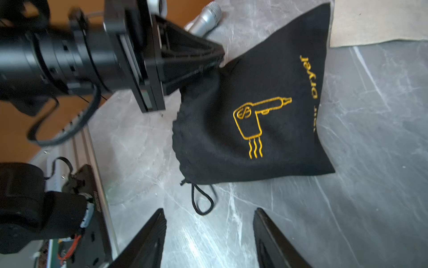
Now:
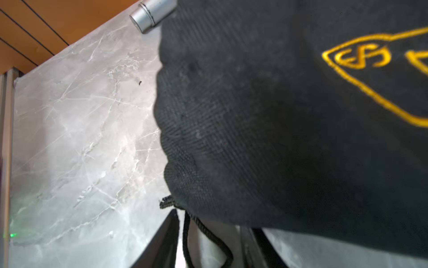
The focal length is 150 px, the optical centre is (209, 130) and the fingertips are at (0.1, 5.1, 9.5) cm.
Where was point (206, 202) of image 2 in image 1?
[196, 175]
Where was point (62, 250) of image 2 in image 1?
[134, 204]
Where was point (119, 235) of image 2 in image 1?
[160, 194]
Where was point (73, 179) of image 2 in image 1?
[133, 172]
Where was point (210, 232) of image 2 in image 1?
[201, 190]
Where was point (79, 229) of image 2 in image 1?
[140, 194]
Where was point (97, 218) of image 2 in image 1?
[148, 189]
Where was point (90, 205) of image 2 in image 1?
[144, 183]
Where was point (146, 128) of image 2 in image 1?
[168, 142]
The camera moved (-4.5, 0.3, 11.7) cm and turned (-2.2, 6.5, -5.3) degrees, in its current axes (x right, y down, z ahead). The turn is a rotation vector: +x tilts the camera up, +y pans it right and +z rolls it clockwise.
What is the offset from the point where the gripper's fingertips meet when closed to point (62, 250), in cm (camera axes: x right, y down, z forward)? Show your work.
In image 1: (134, 204)
Lens distortion: small
With the camera's turn undone = (134, 204) rotated by (2.2, -6.5, 5.3) degrees = (106, 193)
Shift in y = 193 − 250 = -57 px
Pixels from centre = 193 − 130 = 63 px
Depth = (focal length × move down − pixels from centre × move ahead) ÷ shift = (150 × 0.3 − 63 × 11.7) ÷ (-57) = (45 − 737.1) ÷ (-57) = -692.1 ÷ (-57) = 12.1 cm
Right of the camera ≈ -11.9 cm
Down from the camera ≈ 9.0 cm
From the fingertips = (right, down, depth) − fingertips = (-11.9, 9.0, 12.1) − (0.1, 5.1, 9.5) = (-12.0, 3.9, 2.6) cm
Between the fingers? no
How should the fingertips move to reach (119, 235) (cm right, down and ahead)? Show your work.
In image 1: (160, 194)
Lens distortion: small
With the camera's turn undone = (160, 194) rotated by (2.2, -6.5, 5.3) degrees = (136, 184)
Shift in y = 184 − 235 = -51 px
Pixels from centre = 184 − 130 = 54 px
Depth = (focal length × move down − pixels from centre × move ahead) ÷ shift = (150 × 0.3 − 54 × 11.7) ÷ (-51) = (45 − 631.8) ÷ (-51) = -586.8 ÷ (-51) = 11.5 cm
Right of the camera ≈ -6.9 cm
Down from the camera ≈ 7.5 cm
From the fingertips = (right, down, depth) − fingertips = (-6.9, 7.5, 11.5) − (0.1, 5.1, 9.5) = (-7.0, 2.4, 2.0) cm
Between the fingers? no
